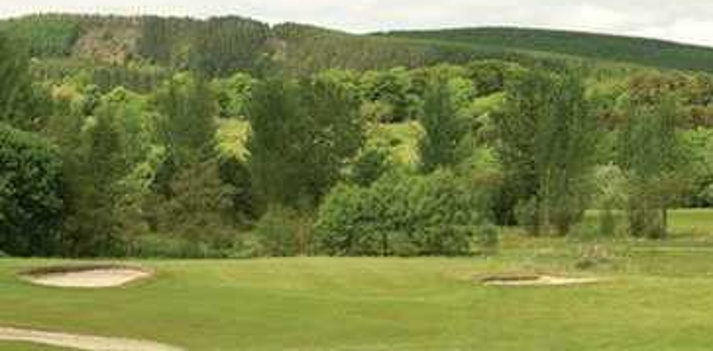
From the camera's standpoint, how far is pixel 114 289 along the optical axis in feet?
120

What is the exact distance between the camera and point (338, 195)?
65.3 metres

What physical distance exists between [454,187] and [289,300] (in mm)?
30598

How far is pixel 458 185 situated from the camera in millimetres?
63621

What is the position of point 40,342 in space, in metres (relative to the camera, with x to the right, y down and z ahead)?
(-7.87, 4.16, 26.37)

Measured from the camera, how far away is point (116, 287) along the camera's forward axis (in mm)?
37286

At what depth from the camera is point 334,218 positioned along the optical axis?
64.4 meters

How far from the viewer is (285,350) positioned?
80.4 feet

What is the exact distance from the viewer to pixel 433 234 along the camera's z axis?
6229 centimetres

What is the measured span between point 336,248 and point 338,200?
2.84 metres

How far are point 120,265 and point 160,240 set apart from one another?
29.7 m

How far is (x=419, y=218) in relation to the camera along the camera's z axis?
62636 mm

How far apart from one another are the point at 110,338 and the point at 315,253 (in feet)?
126

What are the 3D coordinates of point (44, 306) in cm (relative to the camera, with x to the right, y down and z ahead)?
(-927, 392, 3141)

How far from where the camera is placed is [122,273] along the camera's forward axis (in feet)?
139

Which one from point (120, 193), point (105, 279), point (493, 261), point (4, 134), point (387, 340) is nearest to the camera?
point (387, 340)

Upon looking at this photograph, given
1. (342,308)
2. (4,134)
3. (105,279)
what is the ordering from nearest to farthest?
(342,308) < (105,279) < (4,134)

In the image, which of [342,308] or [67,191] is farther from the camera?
[67,191]

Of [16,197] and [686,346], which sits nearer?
[686,346]

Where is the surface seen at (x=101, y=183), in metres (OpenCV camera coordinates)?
(-17.05, 0.55, 70.59)

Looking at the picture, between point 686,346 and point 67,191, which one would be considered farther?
point 67,191

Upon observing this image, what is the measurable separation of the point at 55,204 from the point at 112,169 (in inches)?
478

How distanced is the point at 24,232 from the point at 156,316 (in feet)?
115
